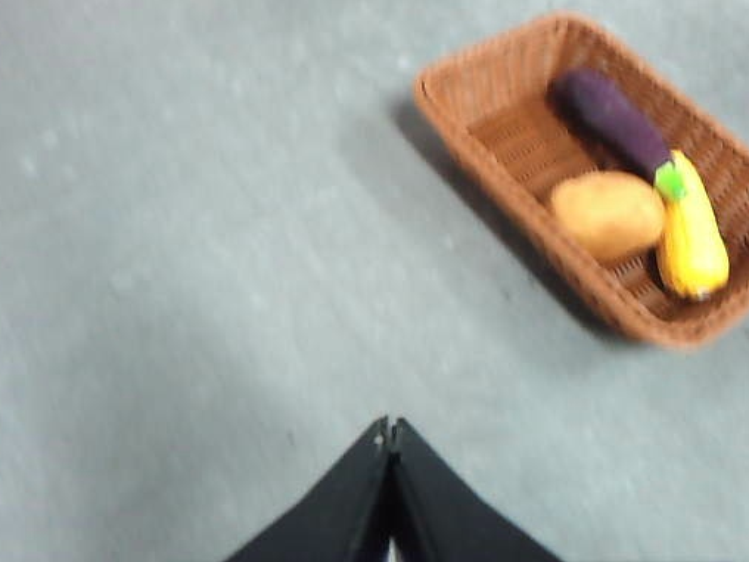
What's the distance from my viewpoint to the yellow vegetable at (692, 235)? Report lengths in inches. Roughly 19.2 inches from the viewpoint.
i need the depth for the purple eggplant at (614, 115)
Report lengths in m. That's 0.546 metres.
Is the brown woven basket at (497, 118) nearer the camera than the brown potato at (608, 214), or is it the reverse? the brown potato
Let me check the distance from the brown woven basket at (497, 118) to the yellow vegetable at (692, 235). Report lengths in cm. About 20.4 centimetres, straight-line.
